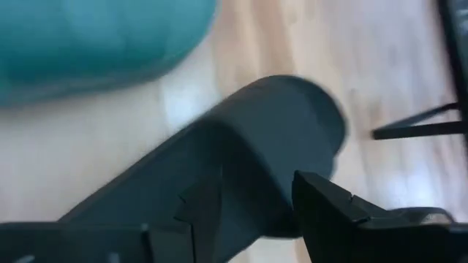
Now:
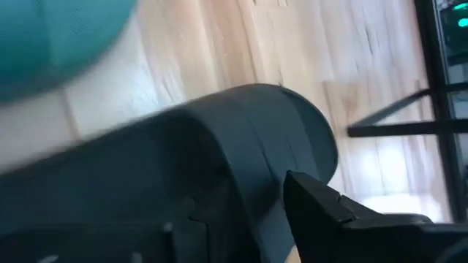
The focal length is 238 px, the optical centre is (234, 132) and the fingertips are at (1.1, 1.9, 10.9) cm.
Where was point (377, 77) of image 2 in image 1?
[401, 92]
